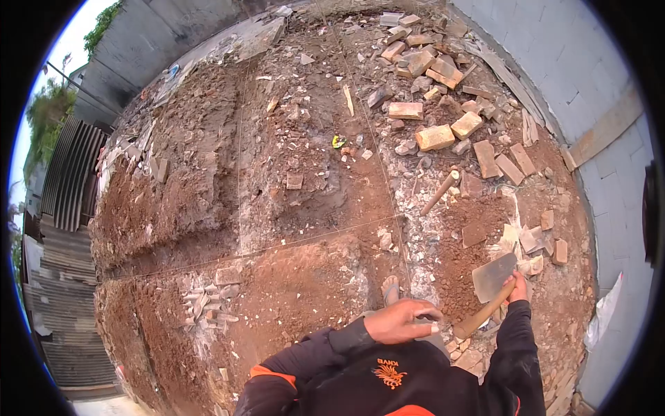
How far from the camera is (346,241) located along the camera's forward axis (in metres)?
1.21

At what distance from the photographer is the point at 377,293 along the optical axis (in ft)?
4.08

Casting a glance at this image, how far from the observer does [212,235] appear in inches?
65.05

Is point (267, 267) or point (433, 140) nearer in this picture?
point (433, 140)

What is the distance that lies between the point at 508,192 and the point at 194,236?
2461 mm

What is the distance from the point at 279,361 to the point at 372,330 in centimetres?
18.0

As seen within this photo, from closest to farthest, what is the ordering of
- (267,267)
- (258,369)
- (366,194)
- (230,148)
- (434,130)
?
(258,369) → (434,130) → (267,267) → (366,194) → (230,148)

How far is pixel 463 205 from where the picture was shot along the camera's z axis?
1.01 metres

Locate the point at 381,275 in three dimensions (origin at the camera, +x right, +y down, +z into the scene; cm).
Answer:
(29.3, 39.8, 131.1)

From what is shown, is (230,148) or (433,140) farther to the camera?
(230,148)

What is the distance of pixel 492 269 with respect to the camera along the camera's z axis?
0.72m

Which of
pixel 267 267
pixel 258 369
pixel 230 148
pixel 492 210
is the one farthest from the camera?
pixel 230 148

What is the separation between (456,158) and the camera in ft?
3.62

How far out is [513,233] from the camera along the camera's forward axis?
86.7 centimetres

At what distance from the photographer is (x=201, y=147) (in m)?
1.53

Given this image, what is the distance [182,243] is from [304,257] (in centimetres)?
153.1

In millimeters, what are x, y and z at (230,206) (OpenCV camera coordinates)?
(-899, -61, 1662)

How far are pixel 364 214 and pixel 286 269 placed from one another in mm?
630

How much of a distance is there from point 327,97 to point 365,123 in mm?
453

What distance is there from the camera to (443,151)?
114.0 centimetres

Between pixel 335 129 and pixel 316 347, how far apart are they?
1.53 metres

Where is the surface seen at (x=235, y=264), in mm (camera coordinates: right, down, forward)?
(-737, 371, 1418)

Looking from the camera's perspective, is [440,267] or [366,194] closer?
[440,267]
